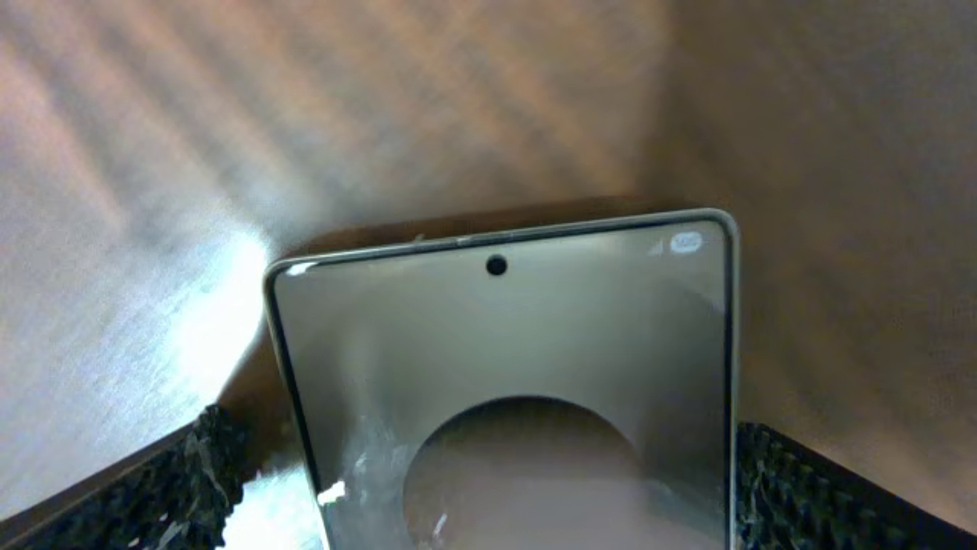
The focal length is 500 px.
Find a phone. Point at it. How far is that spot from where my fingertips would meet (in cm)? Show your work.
Where the fingertips would meet: pixel (487, 451), depth: about 9.5 cm
Phone: pixel (507, 359), depth: about 9.2 cm
Ahead = object depth - fingertip depth = 9.2 - 9.5 = -0.3 cm
Right of the fingertips: about 0.4 cm
Down from the fingertips: about -1.8 cm
Straight-line distance = sqrt(ahead^2 + right^2 + down^2) = sqrt((-0.3)^2 + 0.4^2 + (-1.8)^2) = 1.9 cm
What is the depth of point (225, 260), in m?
0.089
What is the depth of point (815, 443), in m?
0.098
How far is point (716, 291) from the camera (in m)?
0.089
